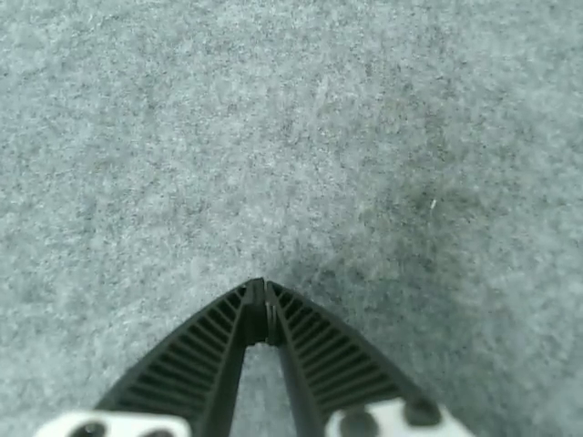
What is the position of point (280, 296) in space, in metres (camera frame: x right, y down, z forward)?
(-0.001, 0.024, 0.123)

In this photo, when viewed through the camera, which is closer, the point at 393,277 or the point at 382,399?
the point at 382,399

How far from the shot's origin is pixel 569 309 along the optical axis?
0.532 ft

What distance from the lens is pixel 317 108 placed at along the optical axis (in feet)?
0.576

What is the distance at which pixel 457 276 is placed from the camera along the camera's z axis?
0.164m

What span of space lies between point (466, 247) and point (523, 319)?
34 mm

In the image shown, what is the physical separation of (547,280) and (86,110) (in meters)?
0.201

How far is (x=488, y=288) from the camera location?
16.3cm

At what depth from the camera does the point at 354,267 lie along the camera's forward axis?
0.165 m

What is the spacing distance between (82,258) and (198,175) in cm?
5.7

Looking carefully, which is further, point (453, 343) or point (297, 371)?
point (453, 343)

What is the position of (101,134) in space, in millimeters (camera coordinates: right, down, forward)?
(-76, -34, 175)

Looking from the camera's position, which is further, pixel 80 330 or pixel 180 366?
pixel 80 330

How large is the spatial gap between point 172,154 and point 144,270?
0.049 meters

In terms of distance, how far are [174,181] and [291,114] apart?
0.057m

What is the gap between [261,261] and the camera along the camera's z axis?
16.6 cm

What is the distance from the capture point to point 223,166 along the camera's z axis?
172mm

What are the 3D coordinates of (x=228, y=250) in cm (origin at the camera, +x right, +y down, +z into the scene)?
(-2.2, 1.4, 16.7)

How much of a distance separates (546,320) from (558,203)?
0.047 metres

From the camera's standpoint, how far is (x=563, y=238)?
166mm

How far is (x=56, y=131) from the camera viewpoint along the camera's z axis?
0.175m
